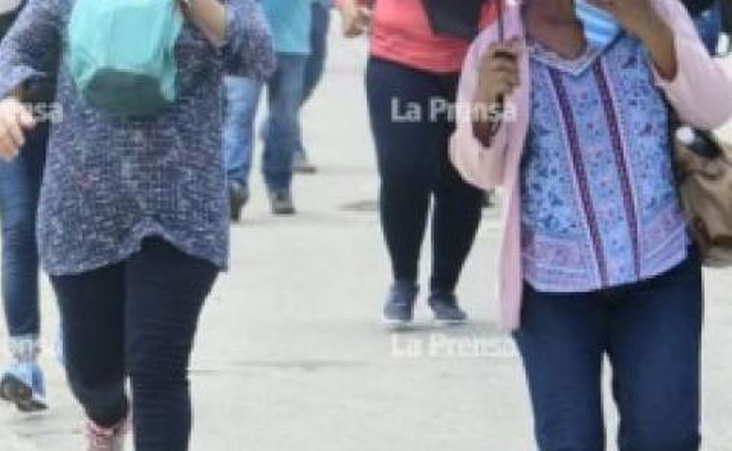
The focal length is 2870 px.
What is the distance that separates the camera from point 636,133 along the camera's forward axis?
5.97m

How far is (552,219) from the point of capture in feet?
19.6

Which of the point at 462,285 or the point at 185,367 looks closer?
the point at 185,367

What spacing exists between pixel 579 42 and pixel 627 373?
70 cm

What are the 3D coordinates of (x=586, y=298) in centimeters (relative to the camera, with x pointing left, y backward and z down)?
(-46, -599, 15)

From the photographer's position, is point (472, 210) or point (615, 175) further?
point (472, 210)

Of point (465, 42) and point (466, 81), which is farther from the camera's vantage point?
point (465, 42)

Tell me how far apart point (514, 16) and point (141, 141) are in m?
1.13

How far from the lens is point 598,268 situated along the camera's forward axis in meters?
5.91

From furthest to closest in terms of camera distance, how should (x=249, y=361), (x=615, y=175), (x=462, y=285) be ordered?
(x=462, y=285) → (x=249, y=361) → (x=615, y=175)

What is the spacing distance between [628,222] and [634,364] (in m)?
0.30

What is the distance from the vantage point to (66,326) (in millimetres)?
7029

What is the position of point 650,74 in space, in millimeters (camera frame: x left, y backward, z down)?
(-589, -5978, -314)

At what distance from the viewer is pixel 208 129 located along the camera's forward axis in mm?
6884

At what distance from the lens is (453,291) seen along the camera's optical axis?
10928 millimetres

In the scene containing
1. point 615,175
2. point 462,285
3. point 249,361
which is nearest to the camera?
point 615,175

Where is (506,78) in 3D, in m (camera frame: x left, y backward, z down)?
(-0.29, -5.88, -0.30)

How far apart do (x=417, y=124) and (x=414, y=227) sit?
43 cm

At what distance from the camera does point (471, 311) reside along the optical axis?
444 inches

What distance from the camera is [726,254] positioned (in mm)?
5945

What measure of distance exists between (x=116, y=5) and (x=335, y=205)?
837 cm

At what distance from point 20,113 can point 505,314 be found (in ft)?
4.87

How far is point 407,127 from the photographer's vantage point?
417 inches
